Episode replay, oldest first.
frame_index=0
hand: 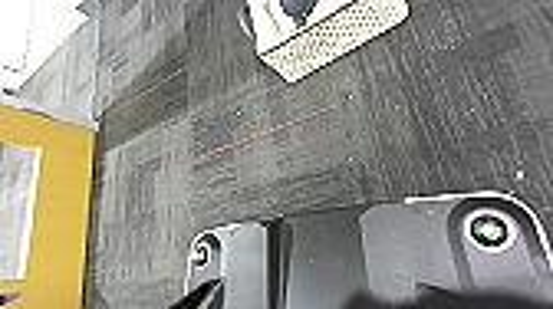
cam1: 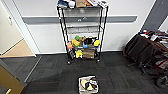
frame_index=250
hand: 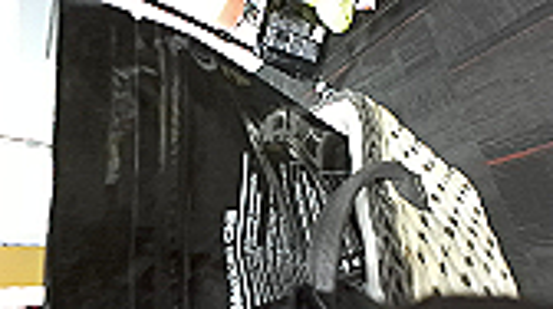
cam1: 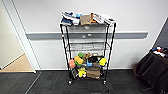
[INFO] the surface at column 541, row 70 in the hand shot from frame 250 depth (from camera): 0.74 m.
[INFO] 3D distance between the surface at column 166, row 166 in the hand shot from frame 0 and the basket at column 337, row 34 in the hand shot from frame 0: 0.86 m.
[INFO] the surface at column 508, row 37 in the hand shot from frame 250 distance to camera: 0.81 m.
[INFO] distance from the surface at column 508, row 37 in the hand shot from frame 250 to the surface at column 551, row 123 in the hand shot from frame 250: 0.28 m.
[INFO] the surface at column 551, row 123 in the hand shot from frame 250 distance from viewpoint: 0.70 m.
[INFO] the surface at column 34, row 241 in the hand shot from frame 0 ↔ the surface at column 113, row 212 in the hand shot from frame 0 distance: 0.34 m.
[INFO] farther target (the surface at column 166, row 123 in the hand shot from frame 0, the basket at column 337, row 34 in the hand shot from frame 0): The surface at column 166, row 123 in the hand shot from frame 0.
